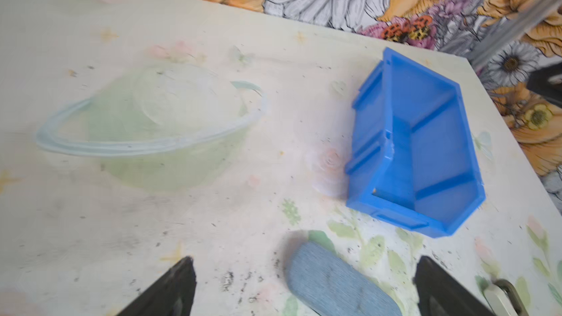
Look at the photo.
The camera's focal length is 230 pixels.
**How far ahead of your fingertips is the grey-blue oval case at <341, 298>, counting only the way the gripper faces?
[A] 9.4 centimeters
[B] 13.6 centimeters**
[A]

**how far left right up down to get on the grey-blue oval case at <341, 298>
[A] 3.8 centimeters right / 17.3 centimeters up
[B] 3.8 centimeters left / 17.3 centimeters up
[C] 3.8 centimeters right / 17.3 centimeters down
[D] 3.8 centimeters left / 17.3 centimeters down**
[C]

